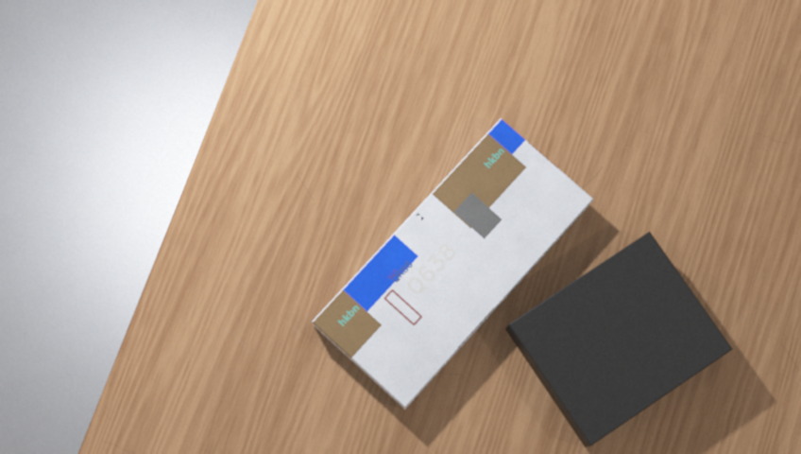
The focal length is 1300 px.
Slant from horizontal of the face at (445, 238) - 0 deg
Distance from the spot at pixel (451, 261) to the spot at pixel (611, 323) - 12 cm
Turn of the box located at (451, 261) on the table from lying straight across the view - 48 deg
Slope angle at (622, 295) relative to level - 0 deg
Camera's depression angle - 79 deg
